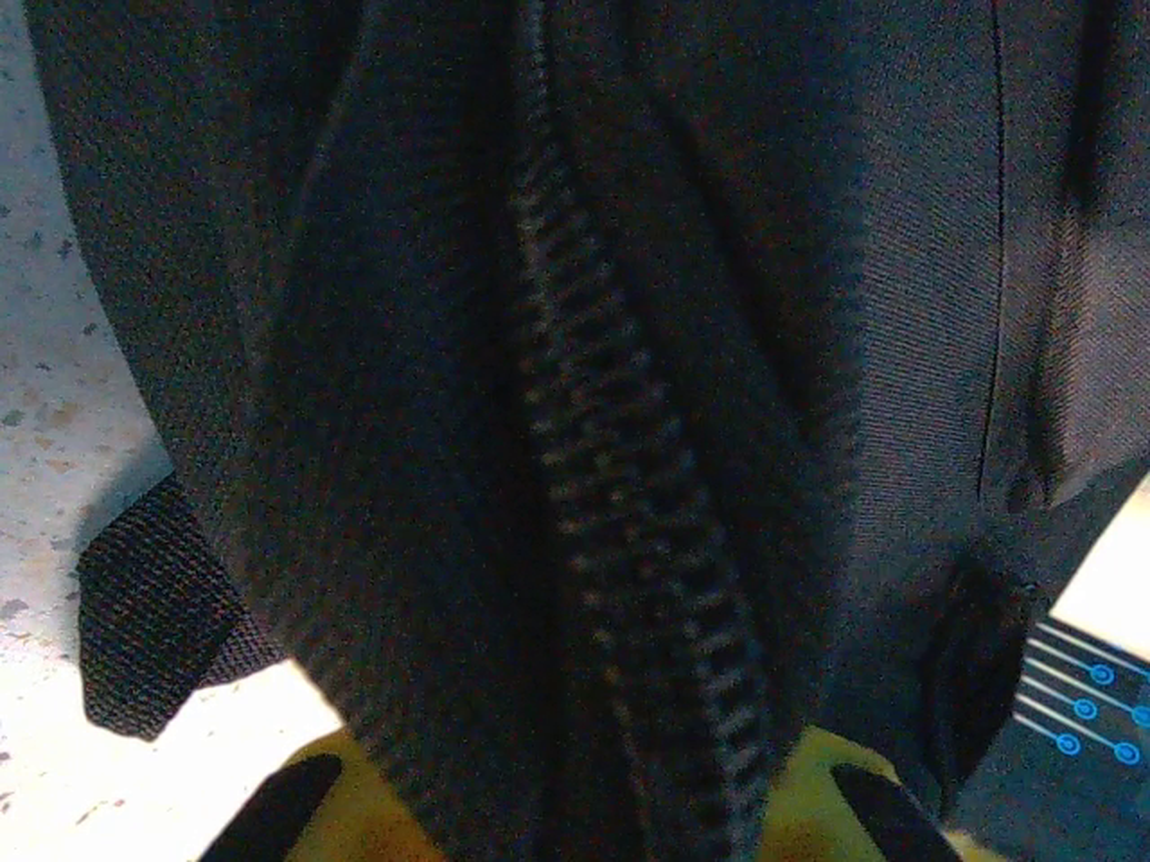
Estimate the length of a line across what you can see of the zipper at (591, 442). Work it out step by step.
True size ~ 1.2 cm
Edges: (538, 457), (680, 418)
Apparent size = sqrt((680 - 538)**2 + (457 - 418)**2) = 147 px
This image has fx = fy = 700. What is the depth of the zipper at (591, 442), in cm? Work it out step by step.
Depth = focal length * true size / apparent size = 700 * 1.2 / 147 = 5.7 cm
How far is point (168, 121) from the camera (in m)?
0.074
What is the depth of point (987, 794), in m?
0.664
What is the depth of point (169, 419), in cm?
8.7
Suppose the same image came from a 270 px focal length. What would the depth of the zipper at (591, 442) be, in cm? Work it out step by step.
Depth = focal length * true size / apparent size = 270 * 1.2 / 147 = 2.2 cm
